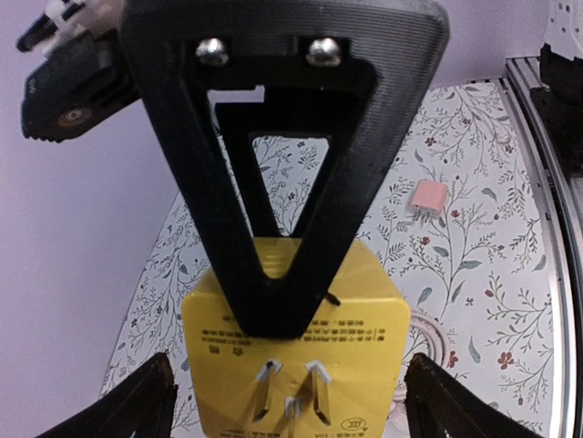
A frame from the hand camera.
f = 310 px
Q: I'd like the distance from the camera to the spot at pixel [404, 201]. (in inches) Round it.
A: Roughly 17 in.
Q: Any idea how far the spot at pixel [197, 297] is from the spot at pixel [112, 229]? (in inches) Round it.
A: Roughly 23 in.
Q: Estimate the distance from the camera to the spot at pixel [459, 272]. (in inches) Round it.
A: Roughly 13 in.
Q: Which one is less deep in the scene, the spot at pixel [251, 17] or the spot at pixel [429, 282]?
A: The spot at pixel [251, 17].
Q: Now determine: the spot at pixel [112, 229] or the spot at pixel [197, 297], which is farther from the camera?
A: The spot at pixel [112, 229].
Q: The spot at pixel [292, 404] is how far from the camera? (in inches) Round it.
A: Roughly 3 in.
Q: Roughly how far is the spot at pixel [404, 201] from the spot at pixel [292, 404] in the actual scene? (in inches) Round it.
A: Roughly 15 in.
